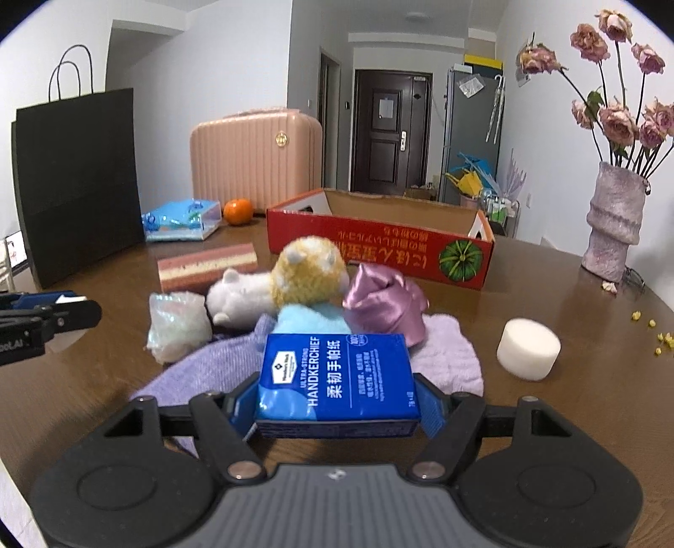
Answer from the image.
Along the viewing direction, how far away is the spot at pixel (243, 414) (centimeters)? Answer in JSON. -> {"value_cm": 10.5}
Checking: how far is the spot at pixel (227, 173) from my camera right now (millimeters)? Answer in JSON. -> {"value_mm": 646}
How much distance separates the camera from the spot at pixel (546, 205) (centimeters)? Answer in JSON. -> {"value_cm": 134.4}
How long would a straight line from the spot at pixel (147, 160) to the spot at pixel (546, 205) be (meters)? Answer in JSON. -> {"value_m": 4.105}
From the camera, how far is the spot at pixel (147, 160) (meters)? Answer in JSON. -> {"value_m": 3.086}
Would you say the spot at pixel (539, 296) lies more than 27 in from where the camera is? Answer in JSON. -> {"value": false}
